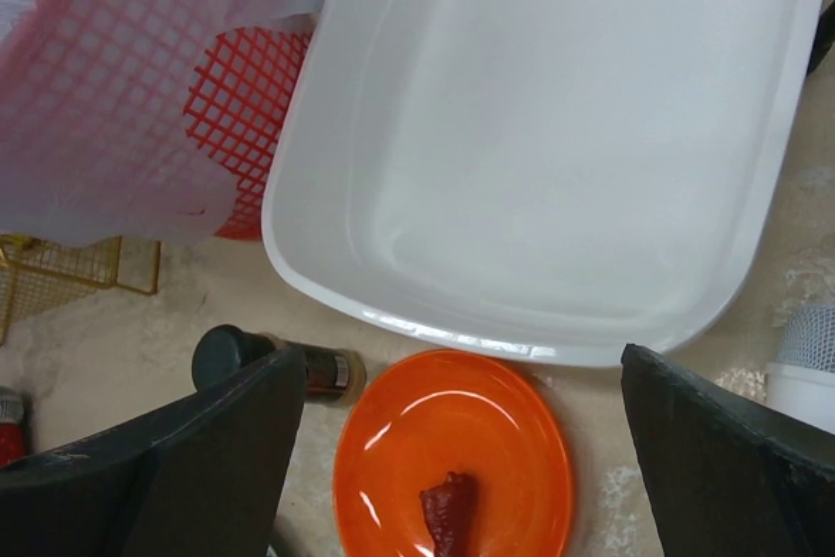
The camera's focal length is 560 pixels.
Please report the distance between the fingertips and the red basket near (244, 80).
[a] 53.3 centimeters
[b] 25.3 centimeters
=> [b] 25.3 centimeters
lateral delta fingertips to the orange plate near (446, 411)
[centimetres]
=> 1.0 centimeters to the left
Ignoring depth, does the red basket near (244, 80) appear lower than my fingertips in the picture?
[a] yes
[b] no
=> [b] no
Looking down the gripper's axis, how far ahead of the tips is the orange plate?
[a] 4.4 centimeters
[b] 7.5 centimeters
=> [b] 7.5 centimeters
